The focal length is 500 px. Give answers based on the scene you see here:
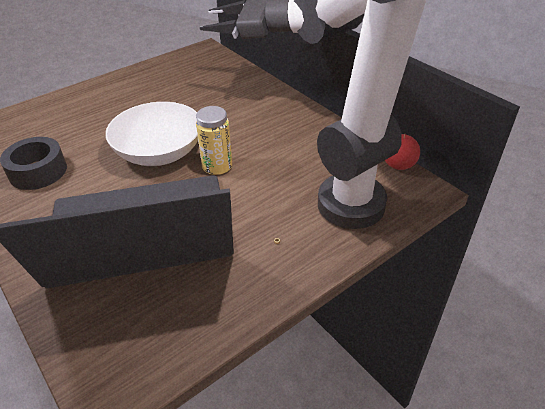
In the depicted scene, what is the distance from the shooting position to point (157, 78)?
1.30 m

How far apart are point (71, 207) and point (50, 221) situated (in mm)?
295

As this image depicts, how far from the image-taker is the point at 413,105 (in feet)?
3.32

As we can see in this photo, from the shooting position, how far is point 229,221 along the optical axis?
74.3cm

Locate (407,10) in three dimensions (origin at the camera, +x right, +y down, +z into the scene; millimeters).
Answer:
(168, -241, 617)

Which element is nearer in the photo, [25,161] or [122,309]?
[122,309]

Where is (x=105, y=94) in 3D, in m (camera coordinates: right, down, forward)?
(-0.418, -0.276, 1.244)

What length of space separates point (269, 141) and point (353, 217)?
31.2 centimetres

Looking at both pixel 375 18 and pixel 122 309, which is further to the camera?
pixel 122 309

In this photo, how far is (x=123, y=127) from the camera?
107.2cm

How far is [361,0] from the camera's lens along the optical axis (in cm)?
71.9

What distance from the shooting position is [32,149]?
1.03 m

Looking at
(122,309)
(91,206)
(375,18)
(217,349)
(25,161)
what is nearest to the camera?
(375,18)

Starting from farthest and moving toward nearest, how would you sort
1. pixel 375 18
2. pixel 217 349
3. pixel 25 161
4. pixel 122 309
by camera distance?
1. pixel 25 161
2. pixel 122 309
3. pixel 217 349
4. pixel 375 18

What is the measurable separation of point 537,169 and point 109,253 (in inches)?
92.34

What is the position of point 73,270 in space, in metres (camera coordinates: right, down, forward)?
(-0.308, 0.103, 0.771)

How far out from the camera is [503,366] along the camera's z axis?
170.5 centimetres

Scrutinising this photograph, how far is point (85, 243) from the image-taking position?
709 millimetres

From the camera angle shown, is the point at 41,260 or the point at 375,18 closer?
the point at 375,18

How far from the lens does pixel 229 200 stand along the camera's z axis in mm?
691

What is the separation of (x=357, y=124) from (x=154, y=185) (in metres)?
0.42

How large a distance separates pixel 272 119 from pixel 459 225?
474mm

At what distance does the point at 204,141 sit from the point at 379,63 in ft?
1.29
